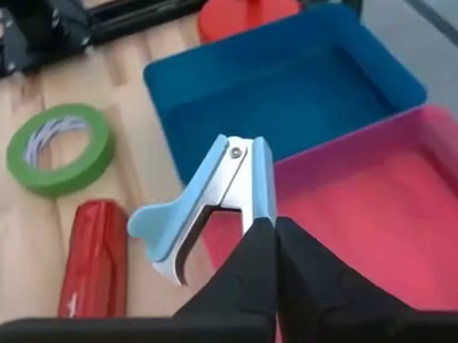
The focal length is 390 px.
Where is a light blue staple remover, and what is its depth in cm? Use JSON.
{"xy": [230, 185], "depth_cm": 13.5}
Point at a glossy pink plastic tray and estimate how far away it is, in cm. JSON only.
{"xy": [399, 193], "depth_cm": 39.2}
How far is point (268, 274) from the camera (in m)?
0.072
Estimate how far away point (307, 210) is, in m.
0.393
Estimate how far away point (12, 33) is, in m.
0.571
